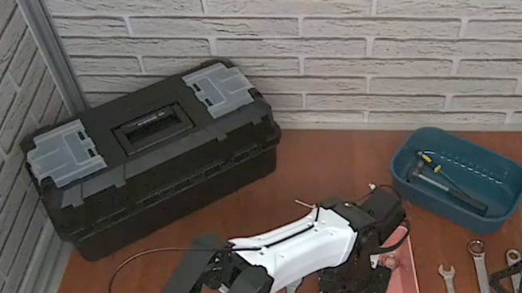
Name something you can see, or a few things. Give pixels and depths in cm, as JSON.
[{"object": "black yellow screwdriver", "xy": [423, 154], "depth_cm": 116.0}, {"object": "teal plastic bin", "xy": [453, 179], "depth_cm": 113.7}, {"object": "black grey toolbox", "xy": [110, 174], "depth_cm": 92.1}]
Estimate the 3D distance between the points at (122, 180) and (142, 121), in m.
0.123
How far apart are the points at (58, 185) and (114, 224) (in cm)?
10.5
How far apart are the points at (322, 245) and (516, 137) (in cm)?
71.2
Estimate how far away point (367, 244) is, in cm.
73.1
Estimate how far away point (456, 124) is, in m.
1.266
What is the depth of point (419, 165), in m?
1.145
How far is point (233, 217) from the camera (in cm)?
109.8
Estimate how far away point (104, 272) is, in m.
1.009
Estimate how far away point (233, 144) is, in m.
1.004
